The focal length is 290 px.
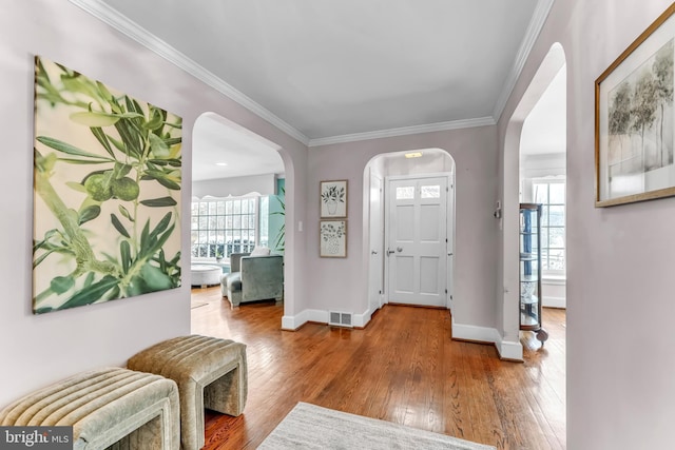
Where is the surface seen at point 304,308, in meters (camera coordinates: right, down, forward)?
(-0.45, 1.13, 3.94)

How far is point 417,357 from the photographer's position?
9.44 ft

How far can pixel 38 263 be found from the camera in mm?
1386

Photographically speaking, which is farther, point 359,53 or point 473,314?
point 473,314

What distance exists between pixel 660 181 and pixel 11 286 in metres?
2.43

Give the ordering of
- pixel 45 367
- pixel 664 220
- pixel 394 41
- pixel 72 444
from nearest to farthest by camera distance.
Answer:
1. pixel 664 220
2. pixel 72 444
3. pixel 45 367
4. pixel 394 41

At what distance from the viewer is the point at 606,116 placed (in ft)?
3.38

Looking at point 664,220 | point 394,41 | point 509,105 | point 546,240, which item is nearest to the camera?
point 664,220

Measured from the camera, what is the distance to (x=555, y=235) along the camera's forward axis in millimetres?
4938

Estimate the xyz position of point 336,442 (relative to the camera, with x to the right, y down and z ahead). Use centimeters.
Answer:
(0, 128, 171)

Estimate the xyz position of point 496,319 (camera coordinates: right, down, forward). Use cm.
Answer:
(173, 103, 317)

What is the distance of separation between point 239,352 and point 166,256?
829mm

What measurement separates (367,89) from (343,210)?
1.61 meters

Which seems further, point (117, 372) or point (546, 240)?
point (546, 240)

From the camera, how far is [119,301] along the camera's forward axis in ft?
5.72

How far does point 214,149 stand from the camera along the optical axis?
15.3ft

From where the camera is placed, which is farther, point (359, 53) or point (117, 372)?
point (359, 53)

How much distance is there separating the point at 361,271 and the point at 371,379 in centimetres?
150

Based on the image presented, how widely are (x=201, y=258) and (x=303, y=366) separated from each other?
5.75 m

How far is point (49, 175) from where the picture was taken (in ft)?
4.68

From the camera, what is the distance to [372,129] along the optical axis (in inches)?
142

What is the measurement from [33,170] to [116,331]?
96 centimetres

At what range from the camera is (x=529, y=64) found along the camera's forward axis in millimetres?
1949
